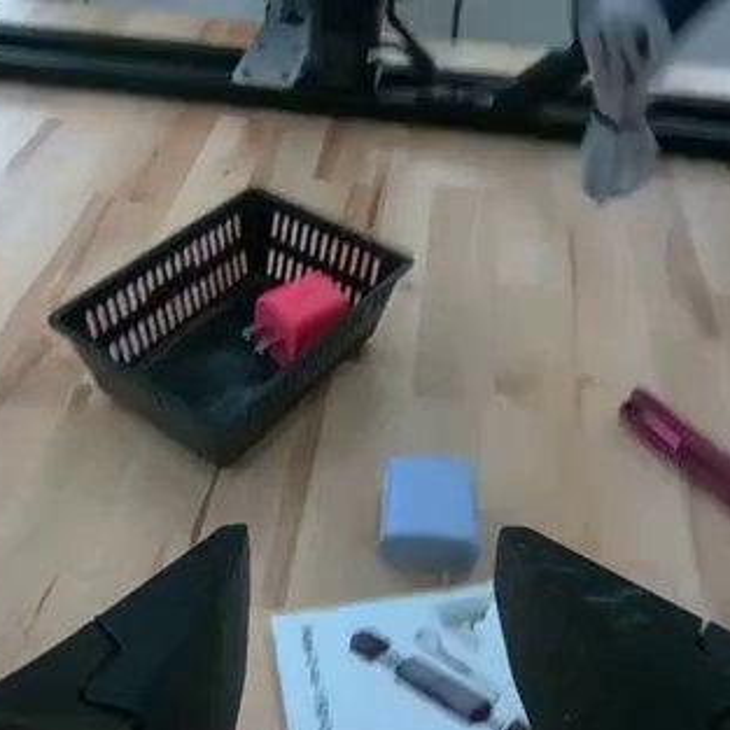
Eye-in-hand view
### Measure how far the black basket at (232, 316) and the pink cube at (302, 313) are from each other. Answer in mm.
~62 mm.

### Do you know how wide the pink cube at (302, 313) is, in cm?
~3.6 cm.

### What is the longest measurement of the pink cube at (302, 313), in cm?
~5.5 cm.

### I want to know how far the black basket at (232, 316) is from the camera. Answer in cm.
~43.8 cm.

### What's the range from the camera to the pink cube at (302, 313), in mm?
~392 mm.

